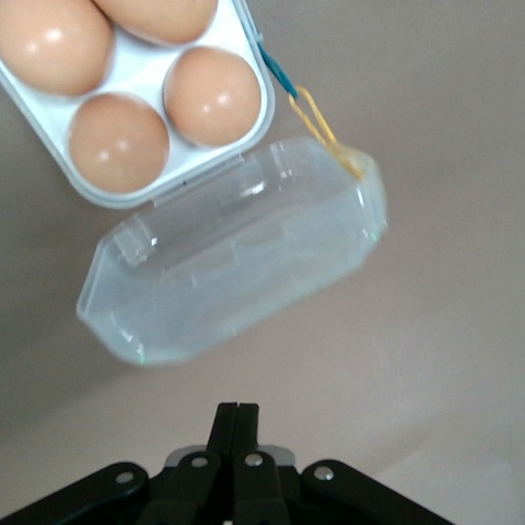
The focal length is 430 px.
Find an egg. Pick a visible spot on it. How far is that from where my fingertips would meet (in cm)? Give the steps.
Where the fingertips would meet: pixel (238, 427), depth ≈ 16.4 cm
Egg: pixel (211, 95), depth ≈ 16.9 cm
Ahead = object depth - fingertip depth = 16.9 - 16.4 = 0.5 cm
Right of the fingertips ≈ -1.1 cm
Down from the fingertips ≈ -13.1 cm
Straight-line distance = √(ahead² + right² + down²) = √(0.5² + (-1.1)² + (-13.1)²) = 13.2 cm
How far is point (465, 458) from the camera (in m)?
0.45
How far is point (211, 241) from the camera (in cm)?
23.4
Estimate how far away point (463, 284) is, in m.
0.33
